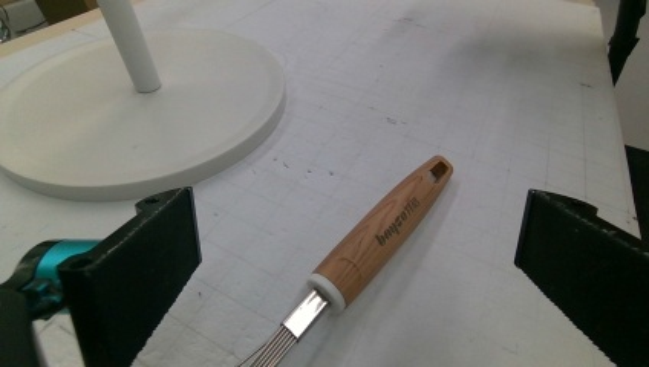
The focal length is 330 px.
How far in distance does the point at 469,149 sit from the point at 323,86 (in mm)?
130

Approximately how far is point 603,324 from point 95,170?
0.769ft

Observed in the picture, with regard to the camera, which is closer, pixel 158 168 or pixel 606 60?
pixel 158 168

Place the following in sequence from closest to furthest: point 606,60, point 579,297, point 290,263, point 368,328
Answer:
point 579,297
point 368,328
point 290,263
point 606,60

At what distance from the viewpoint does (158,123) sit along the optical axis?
22.8 cm

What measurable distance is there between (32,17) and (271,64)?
2.343 metres

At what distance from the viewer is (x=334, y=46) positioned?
33.9 centimetres

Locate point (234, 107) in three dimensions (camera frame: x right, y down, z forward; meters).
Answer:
(-0.066, -0.056, 0.244)

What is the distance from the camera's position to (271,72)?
0.913 ft

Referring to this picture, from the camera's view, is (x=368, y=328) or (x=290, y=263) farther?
(x=290, y=263)

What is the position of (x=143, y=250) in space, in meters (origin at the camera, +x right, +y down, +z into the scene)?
(-0.037, 0.014, 0.067)

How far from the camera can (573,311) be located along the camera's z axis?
0.069m

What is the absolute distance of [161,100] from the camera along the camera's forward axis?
0.246 meters

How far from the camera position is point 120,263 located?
0.061 meters

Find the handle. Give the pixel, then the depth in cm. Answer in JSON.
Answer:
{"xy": [383, 230], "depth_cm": 16.3}

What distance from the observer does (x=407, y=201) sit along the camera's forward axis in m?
0.179

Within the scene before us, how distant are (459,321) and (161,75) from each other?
0.896 feet

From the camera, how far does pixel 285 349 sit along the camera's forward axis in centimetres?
14.3
